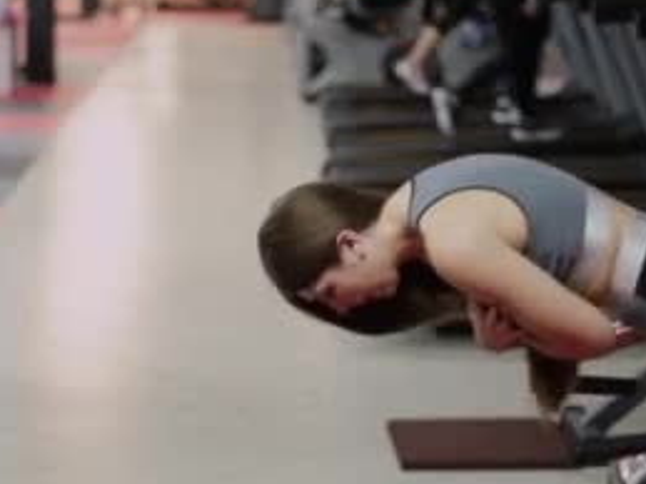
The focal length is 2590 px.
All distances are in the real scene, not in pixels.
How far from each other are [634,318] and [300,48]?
500 inches

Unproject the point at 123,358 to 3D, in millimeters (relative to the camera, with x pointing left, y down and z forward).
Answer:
(586, 340, 7592)

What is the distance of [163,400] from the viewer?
703 centimetres

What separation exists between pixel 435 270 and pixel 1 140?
9.30 meters

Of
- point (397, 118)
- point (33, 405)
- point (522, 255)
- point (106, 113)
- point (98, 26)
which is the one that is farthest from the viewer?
point (98, 26)

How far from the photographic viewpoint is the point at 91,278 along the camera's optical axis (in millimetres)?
8929

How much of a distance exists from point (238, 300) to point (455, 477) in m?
2.47

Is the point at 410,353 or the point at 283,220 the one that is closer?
the point at 283,220

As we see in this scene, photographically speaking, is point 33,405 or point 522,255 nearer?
point 522,255

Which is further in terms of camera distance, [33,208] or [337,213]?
[33,208]

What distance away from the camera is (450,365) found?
7.43m

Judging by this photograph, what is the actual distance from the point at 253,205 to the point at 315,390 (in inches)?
138

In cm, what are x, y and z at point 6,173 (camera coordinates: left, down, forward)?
(142, -31, 1162)

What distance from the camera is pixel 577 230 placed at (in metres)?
3.78

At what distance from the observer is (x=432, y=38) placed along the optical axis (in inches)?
500

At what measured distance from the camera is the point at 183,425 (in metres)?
6.73

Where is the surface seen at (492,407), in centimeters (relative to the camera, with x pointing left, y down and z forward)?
(-45, 44, 687)

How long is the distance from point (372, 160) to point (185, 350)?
8.13 feet

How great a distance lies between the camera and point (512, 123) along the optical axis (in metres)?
11.2

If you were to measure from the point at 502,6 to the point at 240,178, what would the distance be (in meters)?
1.40

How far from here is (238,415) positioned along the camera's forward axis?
685 centimetres

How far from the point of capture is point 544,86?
15105 mm

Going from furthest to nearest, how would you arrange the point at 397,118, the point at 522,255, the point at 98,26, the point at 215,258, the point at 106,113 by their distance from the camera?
1. the point at 98,26
2. the point at 106,113
3. the point at 397,118
4. the point at 215,258
5. the point at 522,255
